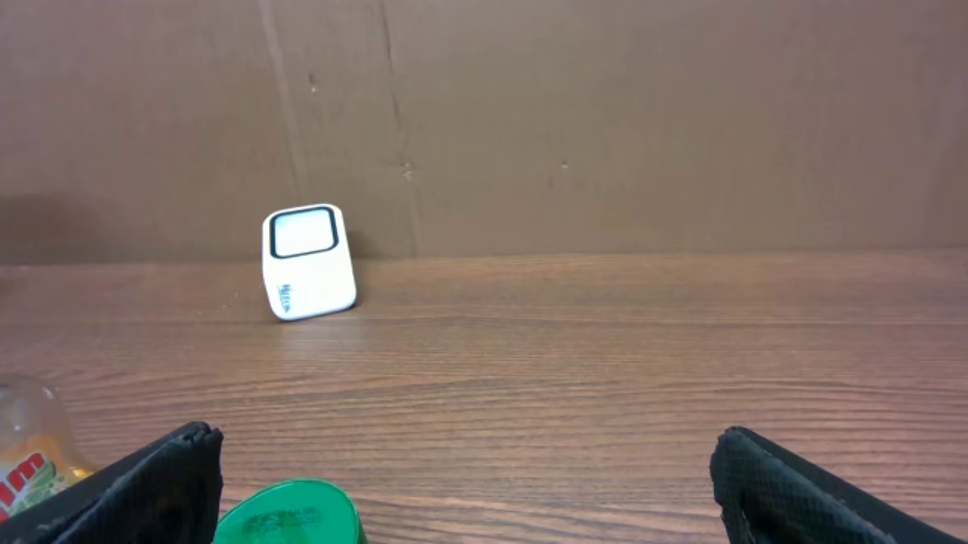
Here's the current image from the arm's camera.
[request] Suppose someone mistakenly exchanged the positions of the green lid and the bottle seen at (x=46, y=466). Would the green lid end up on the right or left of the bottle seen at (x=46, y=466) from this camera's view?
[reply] Left
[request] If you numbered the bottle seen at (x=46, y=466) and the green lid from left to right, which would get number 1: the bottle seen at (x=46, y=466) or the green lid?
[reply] The bottle
